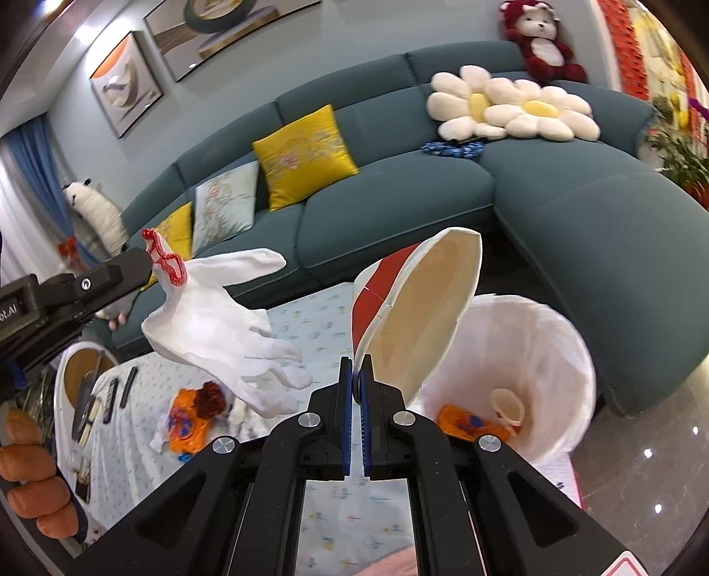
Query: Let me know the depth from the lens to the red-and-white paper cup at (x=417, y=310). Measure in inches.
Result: 6.0 in.
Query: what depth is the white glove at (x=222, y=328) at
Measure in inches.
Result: 6.6 in.
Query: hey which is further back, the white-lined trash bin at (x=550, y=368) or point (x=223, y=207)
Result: Point (x=223, y=207).
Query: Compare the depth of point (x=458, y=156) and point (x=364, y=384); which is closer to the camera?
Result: Point (x=364, y=384).
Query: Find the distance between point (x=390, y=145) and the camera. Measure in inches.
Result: 43.9 in.
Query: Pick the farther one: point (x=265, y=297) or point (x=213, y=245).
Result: Point (x=213, y=245).
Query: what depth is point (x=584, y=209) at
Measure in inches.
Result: 17.8 in.
